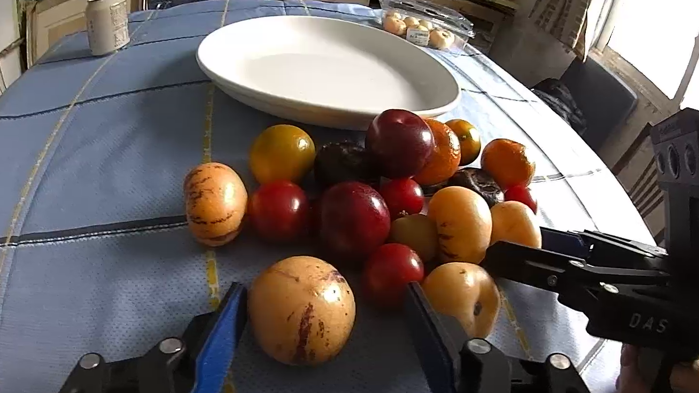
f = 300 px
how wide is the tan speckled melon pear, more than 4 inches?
No

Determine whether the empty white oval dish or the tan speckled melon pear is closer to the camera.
The tan speckled melon pear

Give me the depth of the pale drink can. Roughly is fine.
10 inches

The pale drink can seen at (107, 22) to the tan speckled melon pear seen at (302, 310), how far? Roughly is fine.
17 inches

